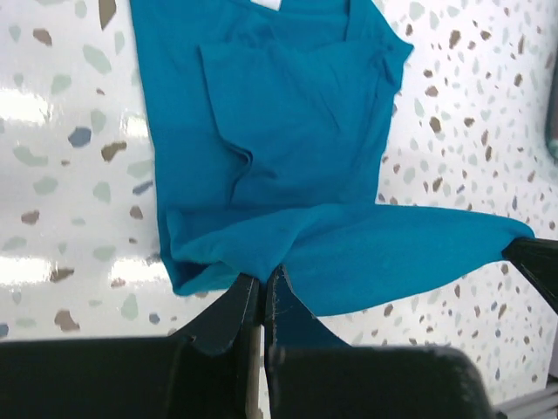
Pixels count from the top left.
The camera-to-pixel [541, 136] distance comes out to 50.6 centimeters.
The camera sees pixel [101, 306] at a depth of 25.7 centimeters.
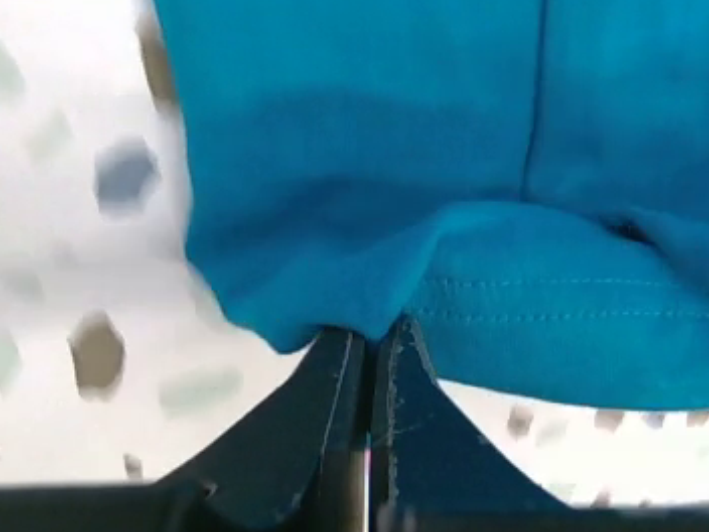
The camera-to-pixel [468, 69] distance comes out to 19.4 centimeters.
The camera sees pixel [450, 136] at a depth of 19.9 centimeters.
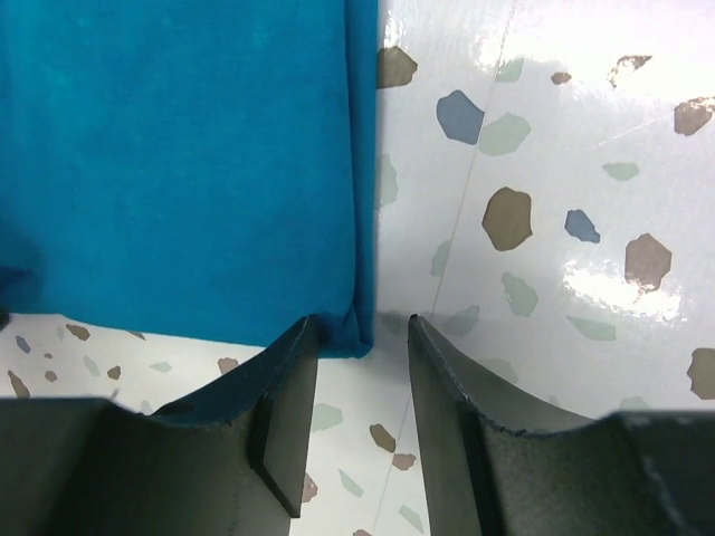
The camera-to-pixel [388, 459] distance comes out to 17.5 centimeters.
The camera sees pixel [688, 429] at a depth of 3.3 centimeters.
